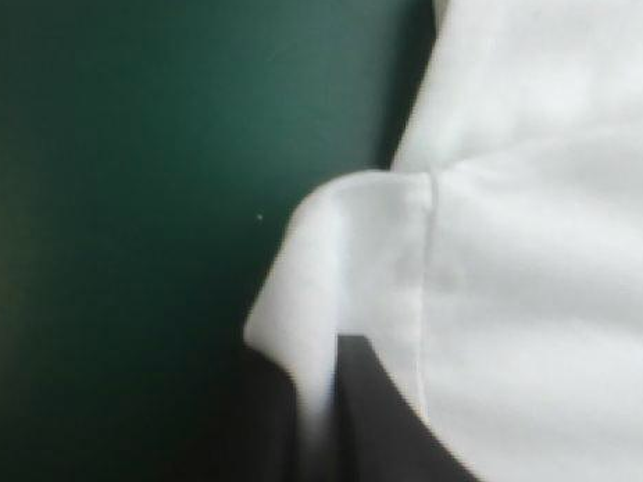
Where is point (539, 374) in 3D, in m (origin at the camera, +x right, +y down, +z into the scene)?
(0.041, 0.025, 0.133)

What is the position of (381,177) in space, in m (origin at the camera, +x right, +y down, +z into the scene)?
(0.011, -0.012, 0.129)

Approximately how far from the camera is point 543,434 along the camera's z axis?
5.28 inches

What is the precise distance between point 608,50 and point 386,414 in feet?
0.284

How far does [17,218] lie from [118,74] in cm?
3.2

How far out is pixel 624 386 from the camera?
0.135 metres

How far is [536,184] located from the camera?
13.1 centimetres

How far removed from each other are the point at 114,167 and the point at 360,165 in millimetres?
46

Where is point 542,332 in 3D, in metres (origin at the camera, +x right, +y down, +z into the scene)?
(0.042, 0.017, 0.133)

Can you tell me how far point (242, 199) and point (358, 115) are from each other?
0.028 meters

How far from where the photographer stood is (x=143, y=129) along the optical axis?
126mm

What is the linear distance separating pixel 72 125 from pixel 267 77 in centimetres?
3.7

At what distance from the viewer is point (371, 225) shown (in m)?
0.129

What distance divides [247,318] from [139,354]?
0.068 feet

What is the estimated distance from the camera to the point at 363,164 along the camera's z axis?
131 millimetres

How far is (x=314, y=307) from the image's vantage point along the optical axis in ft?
0.384

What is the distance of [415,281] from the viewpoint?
0.129 metres

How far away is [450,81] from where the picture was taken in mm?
128
